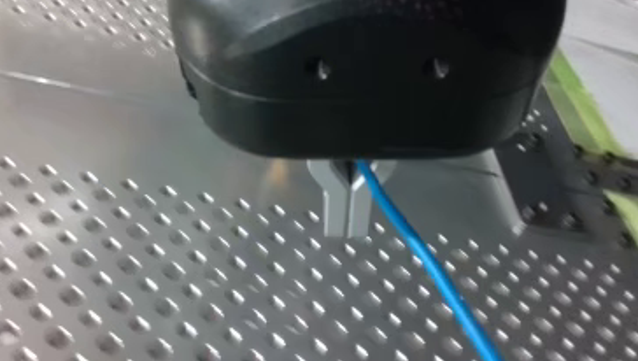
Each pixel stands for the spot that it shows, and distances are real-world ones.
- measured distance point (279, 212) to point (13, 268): 133 mm
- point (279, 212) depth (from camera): 300 mm
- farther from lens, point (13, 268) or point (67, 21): point (67, 21)
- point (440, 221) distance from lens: 330 mm
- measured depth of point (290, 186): 314 mm
